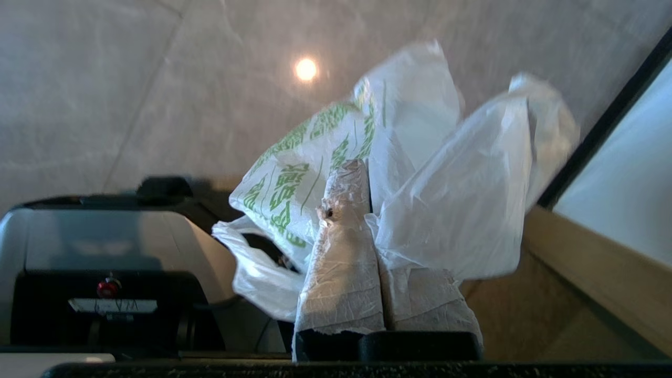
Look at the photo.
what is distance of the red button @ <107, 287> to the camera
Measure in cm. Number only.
52.2

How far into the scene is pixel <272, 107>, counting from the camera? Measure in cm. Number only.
68.7

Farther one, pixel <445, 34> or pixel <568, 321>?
pixel <568, 321>

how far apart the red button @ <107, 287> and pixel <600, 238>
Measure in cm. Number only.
80.4

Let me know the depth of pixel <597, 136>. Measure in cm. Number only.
70.4

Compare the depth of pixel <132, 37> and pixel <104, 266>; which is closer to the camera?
pixel <104, 266>

